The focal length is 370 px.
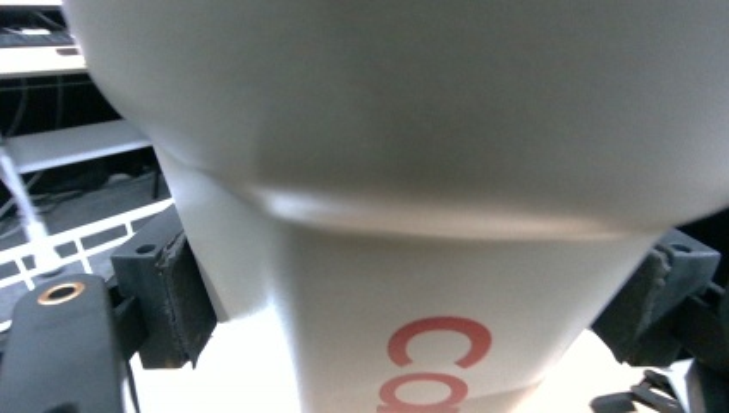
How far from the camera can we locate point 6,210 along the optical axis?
1629 millimetres

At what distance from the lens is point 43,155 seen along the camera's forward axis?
5.505 feet

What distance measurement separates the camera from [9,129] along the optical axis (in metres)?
1.630

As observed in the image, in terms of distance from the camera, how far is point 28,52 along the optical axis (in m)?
1.286

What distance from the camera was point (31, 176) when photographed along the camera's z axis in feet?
5.778

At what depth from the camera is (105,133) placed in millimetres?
1899

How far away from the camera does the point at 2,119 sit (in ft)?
5.186

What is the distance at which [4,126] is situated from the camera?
1.597m
